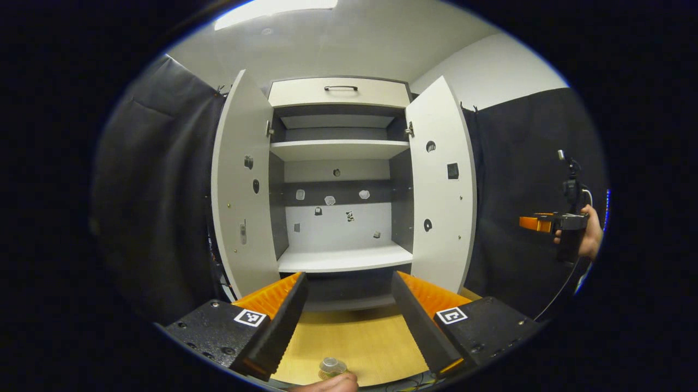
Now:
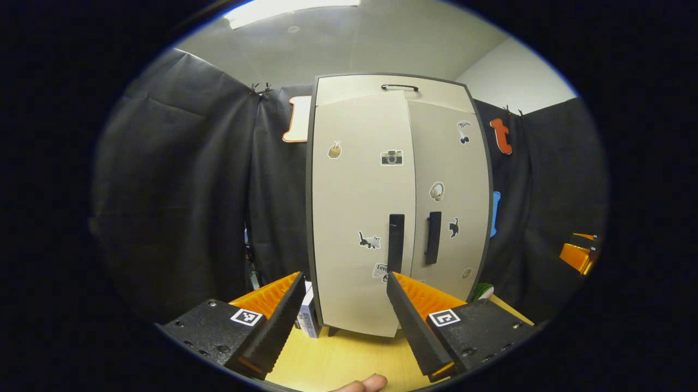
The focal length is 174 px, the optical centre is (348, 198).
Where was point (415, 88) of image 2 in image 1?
[355, 88]
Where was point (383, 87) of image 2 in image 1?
[325, 88]
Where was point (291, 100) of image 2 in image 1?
hidden
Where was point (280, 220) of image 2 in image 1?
hidden
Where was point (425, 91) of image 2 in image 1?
[364, 90]
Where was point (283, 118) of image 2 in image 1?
hidden
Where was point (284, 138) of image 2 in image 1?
hidden
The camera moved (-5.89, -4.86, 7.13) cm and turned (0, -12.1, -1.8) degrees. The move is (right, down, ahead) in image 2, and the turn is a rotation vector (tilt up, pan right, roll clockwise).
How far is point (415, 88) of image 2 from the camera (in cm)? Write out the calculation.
In image 1: (355, 88)
Lens distortion: too large to triangulate
Depth by eye ≈ 39.0 cm
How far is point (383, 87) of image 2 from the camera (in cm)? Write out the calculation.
In image 1: (325, 88)
Lens distortion: too large to triangulate
Depth by eye ≈ 40.4 cm
